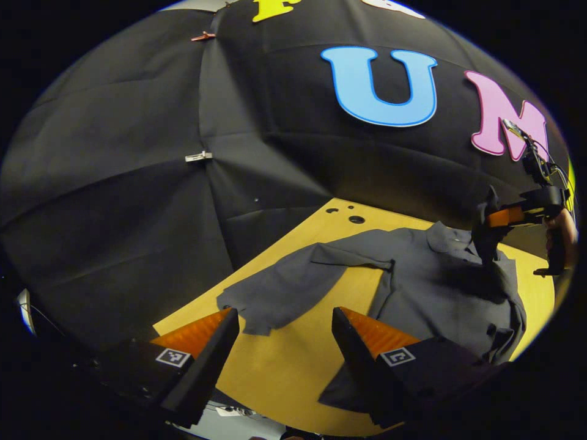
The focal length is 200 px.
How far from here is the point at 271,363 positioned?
20.8cm

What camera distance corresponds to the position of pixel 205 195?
66.1 centimetres

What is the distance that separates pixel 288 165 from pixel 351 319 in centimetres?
68.6

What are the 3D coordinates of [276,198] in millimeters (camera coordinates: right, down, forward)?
(-69, -99, 773)

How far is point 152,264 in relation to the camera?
536mm

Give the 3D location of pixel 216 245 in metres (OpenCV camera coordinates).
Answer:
(-0.312, 0.118, 0.740)

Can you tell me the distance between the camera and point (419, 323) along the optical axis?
9.62 inches

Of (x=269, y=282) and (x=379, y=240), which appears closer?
(x=269, y=282)

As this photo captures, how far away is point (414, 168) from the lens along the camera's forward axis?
49.7 cm

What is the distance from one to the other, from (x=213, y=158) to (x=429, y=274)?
77.9cm

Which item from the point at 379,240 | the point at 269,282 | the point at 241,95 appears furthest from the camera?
the point at 241,95

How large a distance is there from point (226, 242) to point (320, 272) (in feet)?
1.660

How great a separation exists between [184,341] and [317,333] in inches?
9.29

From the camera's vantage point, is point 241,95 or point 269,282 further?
point 241,95

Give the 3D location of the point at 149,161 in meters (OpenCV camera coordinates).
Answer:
(-0.445, -0.214, 0.464)

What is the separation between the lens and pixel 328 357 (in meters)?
0.212

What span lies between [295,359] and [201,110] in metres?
0.820

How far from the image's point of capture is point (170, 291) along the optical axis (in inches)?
23.52

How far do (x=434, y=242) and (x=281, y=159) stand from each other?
625mm

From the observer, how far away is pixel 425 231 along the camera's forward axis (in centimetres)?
52.9

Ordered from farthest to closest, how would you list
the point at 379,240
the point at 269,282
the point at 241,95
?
1. the point at 241,95
2. the point at 379,240
3. the point at 269,282

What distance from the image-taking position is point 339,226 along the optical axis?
580mm

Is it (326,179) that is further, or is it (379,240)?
(326,179)
